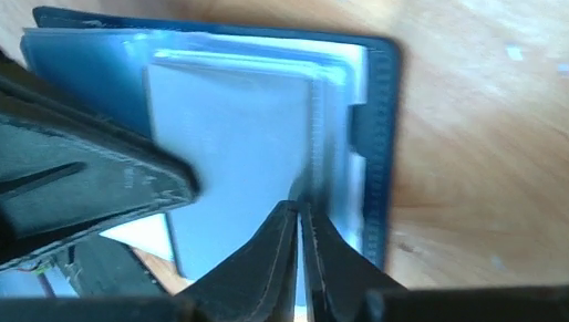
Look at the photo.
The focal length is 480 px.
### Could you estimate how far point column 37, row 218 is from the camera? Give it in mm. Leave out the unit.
165

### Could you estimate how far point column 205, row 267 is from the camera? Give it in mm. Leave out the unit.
184

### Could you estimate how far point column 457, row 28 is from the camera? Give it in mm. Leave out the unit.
109

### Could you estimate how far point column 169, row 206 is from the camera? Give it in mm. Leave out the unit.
163

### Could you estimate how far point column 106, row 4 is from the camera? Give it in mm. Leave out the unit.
221

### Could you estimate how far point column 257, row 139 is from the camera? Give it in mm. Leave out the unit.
148

